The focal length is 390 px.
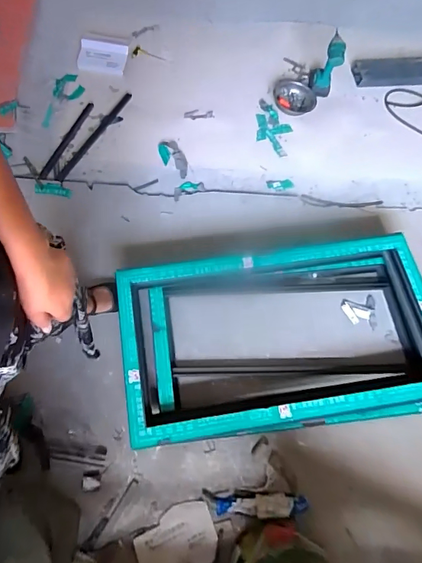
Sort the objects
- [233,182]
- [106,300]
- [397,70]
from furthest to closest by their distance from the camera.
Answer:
1. [397,70]
2. [233,182]
3. [106,300]

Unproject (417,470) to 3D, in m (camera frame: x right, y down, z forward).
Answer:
(0.582, 0.489, 1.486)

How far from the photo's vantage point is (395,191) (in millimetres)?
1653

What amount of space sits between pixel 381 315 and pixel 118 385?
0.932 meters

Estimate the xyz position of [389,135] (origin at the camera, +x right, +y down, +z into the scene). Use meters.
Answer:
(0.773, -0.664, 1.707)

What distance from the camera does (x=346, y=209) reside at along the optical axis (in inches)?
63.43

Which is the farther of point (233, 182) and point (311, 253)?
point (233, 182)

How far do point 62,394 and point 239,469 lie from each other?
1.898 feet

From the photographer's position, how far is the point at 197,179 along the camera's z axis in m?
1.509

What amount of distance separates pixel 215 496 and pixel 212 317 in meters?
0.491

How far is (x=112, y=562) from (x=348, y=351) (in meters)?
0.936

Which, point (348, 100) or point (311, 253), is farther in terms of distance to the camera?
point (348, 100)

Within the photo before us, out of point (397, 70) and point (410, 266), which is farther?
point (397, 70)

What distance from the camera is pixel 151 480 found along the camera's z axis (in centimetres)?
136.9

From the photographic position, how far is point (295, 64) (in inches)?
64.92

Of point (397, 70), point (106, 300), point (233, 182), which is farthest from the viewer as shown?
point (397, 70)

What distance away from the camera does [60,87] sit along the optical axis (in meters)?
1.435

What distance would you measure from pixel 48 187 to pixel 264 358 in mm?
981

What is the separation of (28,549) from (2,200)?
30.08 inches

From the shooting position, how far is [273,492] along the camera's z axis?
56.38 inches

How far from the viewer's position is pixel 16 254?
1.390ft

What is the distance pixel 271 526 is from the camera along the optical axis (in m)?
1.377

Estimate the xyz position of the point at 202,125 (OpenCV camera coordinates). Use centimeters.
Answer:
(-3.3, -67.7, 154.2)
